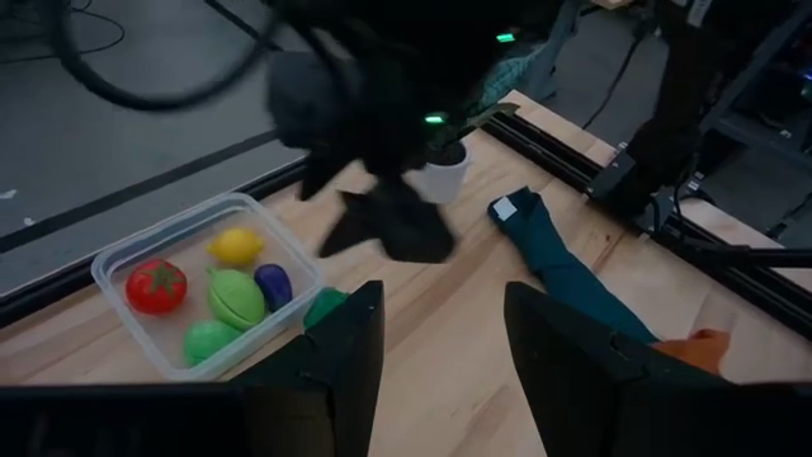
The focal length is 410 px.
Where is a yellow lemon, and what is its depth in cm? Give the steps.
Position in the image: (235, 248)
Edges: (220, 233), (253, 260)
Span in the image = √((253 - 220)² + (260 - 233)²) = 43 px
Actual span ≈ 4.7 cm
Distance from the camera = focal length × actual span / span in the image = 410 × 4.7 / 43 = 44.8 cm
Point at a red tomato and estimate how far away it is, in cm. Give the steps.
Position in the image: (156, 281)
Edges: (136, 268), (175, 307)
Span in the image = √((175 - 136)² + (307 - 268)²) = 55 px
Actual span ≈ 5.4 cm
Distance from the camera = focal length × actual span / span in the image = 410 × 5.4 / 55 = 40.3 cm
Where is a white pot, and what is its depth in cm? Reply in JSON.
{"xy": [438, 179], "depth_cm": 58.0}
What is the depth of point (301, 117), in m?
0.212
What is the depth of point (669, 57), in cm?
44.6
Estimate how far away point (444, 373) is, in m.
0.450
